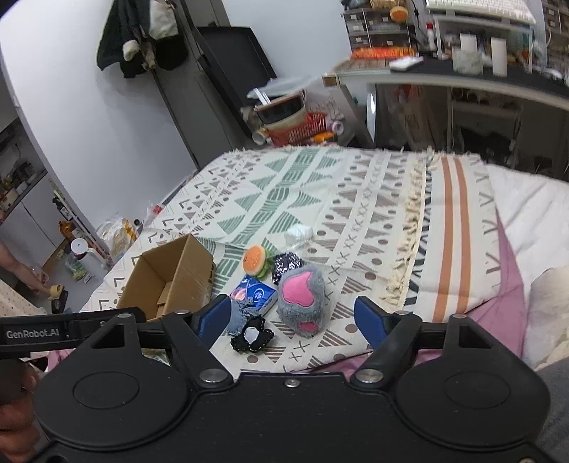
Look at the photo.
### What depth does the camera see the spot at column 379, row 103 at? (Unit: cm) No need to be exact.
Its depth is about 100 centimeters.

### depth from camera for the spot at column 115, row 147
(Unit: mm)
The spot at column 115, row 147 sits about 1378 millimeters away.

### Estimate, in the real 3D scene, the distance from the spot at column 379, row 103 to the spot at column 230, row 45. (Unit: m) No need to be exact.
Somewhere around 0.69 meters.

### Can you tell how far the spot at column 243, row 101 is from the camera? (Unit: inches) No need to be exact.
36 inches.

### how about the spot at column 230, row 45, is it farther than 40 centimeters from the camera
yes

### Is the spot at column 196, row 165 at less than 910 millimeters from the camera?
no

